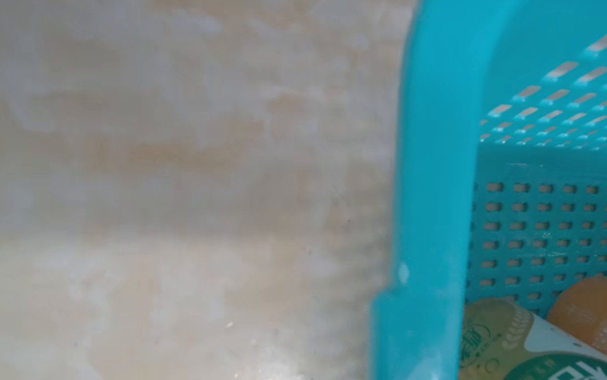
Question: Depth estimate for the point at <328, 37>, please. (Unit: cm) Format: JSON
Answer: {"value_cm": 15.0}

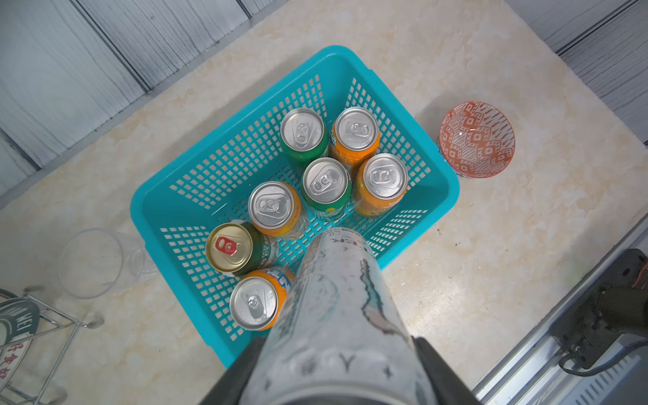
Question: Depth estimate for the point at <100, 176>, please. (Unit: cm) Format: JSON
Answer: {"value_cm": 38.2}

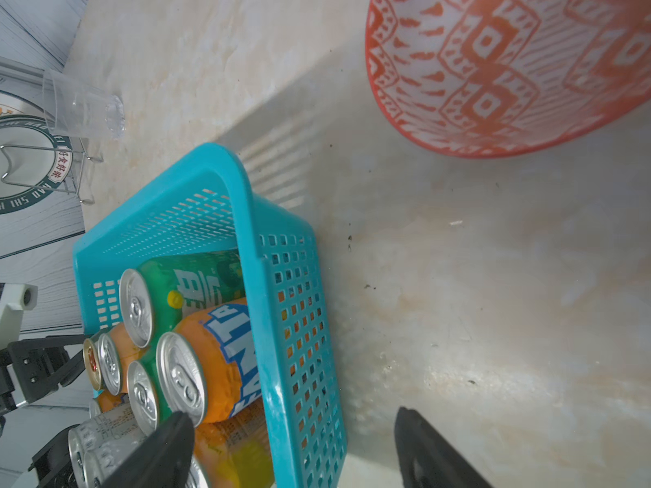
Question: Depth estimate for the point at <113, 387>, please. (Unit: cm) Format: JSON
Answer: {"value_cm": 22.4}

